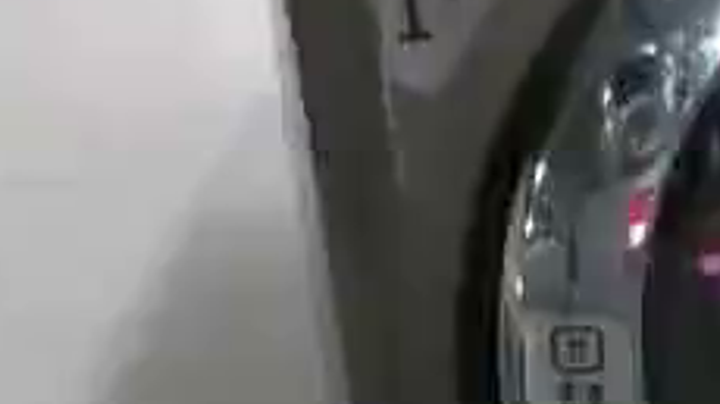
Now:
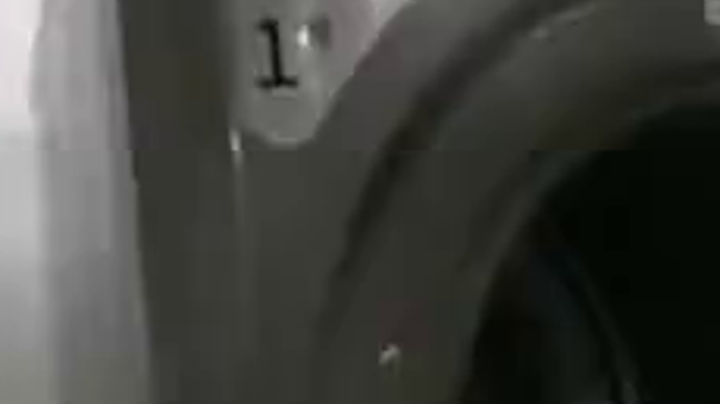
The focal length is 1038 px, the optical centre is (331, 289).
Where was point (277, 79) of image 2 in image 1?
[415, 34]
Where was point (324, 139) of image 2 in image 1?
[460, 78]
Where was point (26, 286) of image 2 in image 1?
[292, 232]
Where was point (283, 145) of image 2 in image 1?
[424, 89]
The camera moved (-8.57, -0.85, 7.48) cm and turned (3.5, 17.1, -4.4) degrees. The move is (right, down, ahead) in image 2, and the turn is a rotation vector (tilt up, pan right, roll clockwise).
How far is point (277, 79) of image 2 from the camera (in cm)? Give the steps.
Same point in image 1: (415, 34)
Lens distortion: small
Without the rotation = (415, 34) rotated by (-3.5, -17.1, 4.4) degrees = (120, 92)
Disparity in x = 120 - 277 = -157 px
Pixels from centre = 120 - 331 = -211 px
Depth = (focal length · move right - pixels from centre · move ahead) / disparity = (1038 · (-8.57) - (-211) · 7.48) / (-157) = (-8895.66 - (-1578.28)) / (-157) = -7317.38 / (-157) = 46.6 cm
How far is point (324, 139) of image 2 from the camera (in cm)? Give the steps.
Same point in image 1: (460, 78)
Lens distortion: small
Without the rotation = (460, 78) rotated by (-3.5, -17.1, 4.4) degrees = (162, 141)
Disparity in x = 162 - 324 = -162 px
Pixels from centre = 162 - 331 = -169 px
Depth = (focal length · move right - pixels from centre · move ahead) / disparity = (1038 · (-8.57) - (-169) · 7.48) / (-162) = (-8895.66 - (-1264.12)) / (-162) = -7631.54 / (-162) = 47.1 cm
